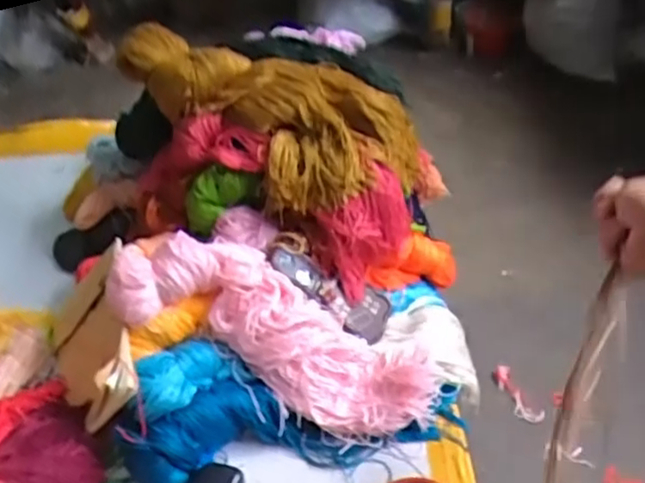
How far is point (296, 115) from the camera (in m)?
0.779
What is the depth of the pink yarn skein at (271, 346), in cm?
75.1
